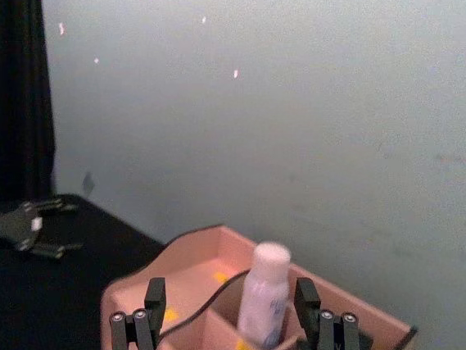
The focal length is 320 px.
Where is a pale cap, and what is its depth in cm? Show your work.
Location: (272, 261)
Edge pixels: (268, 280), (274, 243)
Size in pixels = sqrt((274 - 268)^2 + (280 - 243)^2) = 37 px
True size ≈ 3.6 cm
Distance from the camera = focal length * true size / size in pixels = 320 * 3.6 / 37 = 31.1 cm
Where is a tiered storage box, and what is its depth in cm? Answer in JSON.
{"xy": [201, 266], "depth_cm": 47.2}
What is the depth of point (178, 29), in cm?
58.3
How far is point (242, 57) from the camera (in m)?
0.502
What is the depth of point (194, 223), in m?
0.634
